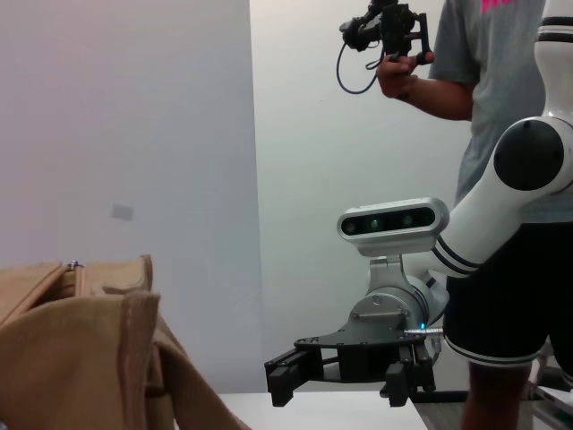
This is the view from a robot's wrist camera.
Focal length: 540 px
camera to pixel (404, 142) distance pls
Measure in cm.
Around 215 centimeters
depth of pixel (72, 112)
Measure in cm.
Around 82 centimeters
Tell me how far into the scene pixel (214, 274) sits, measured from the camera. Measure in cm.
Around 84 centimeters
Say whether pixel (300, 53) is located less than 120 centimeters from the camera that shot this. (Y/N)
N
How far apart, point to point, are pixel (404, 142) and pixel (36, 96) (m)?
Around 1.58 meters
